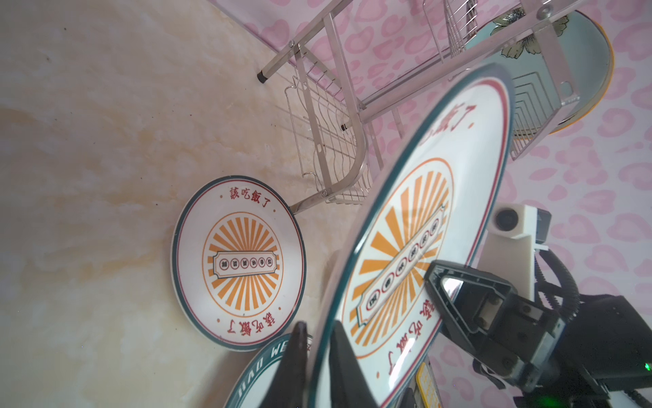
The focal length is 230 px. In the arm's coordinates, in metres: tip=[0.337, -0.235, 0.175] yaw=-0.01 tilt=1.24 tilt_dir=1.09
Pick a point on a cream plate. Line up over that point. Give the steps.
Cream plate: at (238, 251)
Spot straight below the gripper: (145, 345)
Gap right in the image ≈ 0.066 m
Gap up in the image ≈ 0.091 m
Image right, in the arm's axes = (cos(yaw), sin(yaw)) = (cos(-0.01), sin(-0.01)) = (1.000, -0.010)
Image up, in the arm's axes = (-sin(yaw), cos(yaw)) = (0.010, 1.000)
Move = gap right · image right + gap up · image up = 0.066 · (1.000, -0.010) + 0.091 · (0.010, 1.000) = (0.067, 0.090) m
Target = tip + move = (0.337, -0.235) + (0.067, 0.090) = (0.404, -0.145) m
Distance to move = √(0.067² + 0.090²) = 0.112 m
Lined up before the move (within 0.02 m)? 0.112 ≥ 0.02, so no
